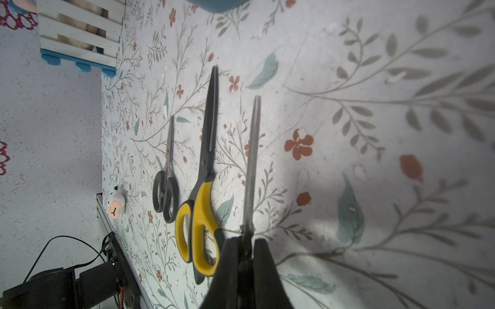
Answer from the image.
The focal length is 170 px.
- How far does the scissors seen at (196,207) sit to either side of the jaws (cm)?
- 4.4cm left
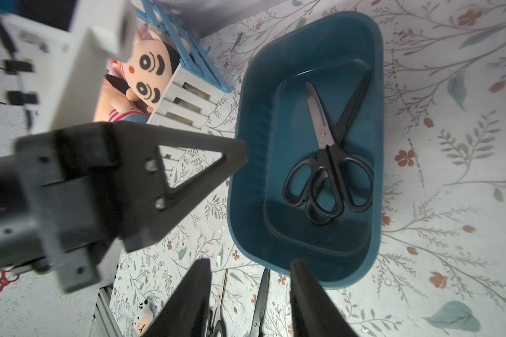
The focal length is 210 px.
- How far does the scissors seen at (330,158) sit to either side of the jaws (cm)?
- 9.5cm right
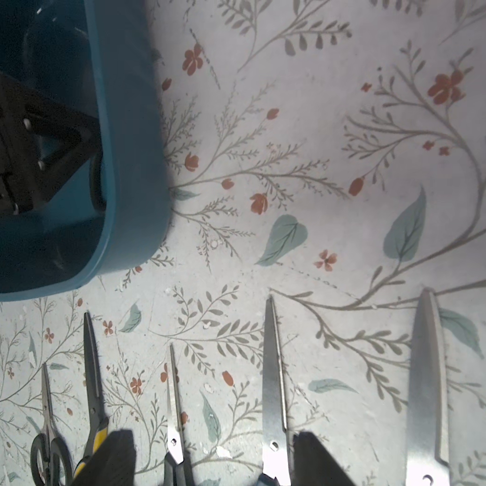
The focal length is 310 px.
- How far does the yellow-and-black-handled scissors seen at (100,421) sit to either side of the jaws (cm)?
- 9.3cm left
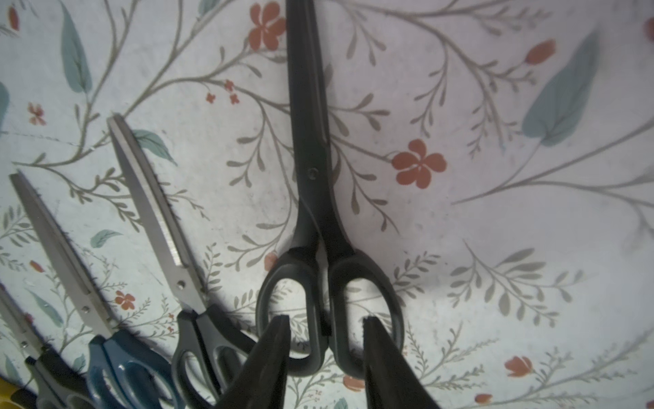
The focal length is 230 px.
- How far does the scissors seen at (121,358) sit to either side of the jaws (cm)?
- 12.5cm left
